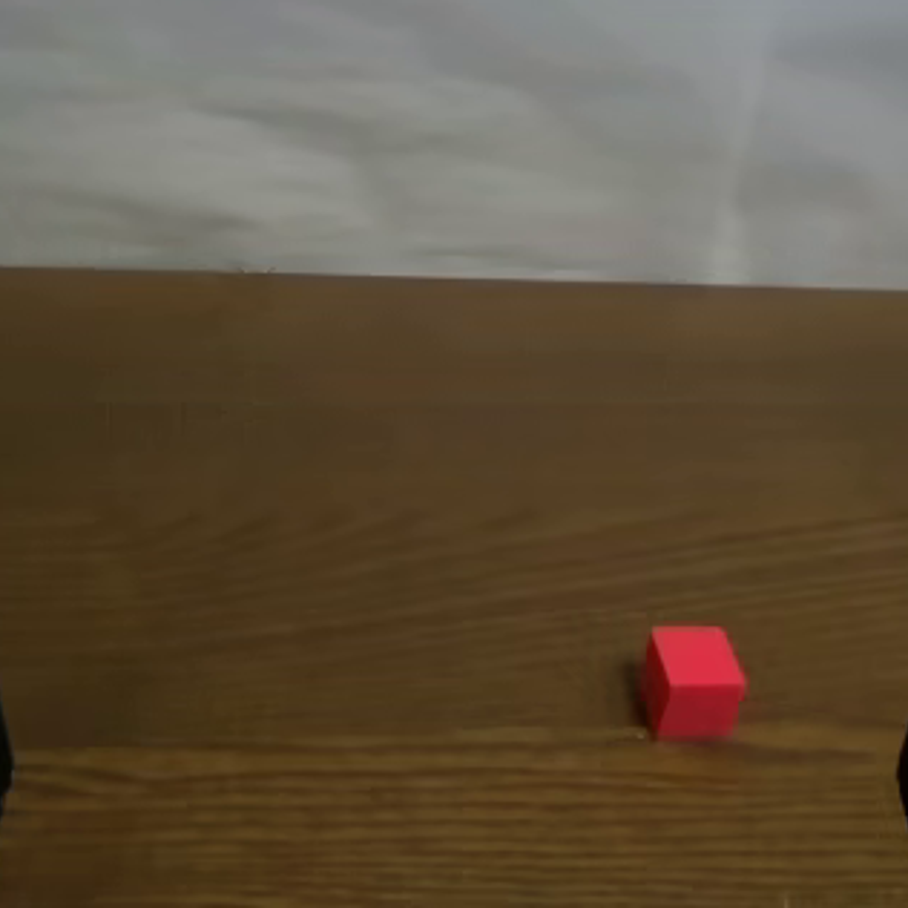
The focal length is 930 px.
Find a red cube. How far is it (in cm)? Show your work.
Pixel: (688, 668)
Edges: (693, 627), (693, 739)
Apparent span = 739 − 627 = 112 px
Real span ≈ 3.7 cm
Distance from the camera = focal length × real span ÷ apparent span = 930 × 3.7 ÷ 112 = 30.7 cm
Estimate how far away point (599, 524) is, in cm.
41.9
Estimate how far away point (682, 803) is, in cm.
29.5
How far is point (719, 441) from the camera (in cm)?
48.6
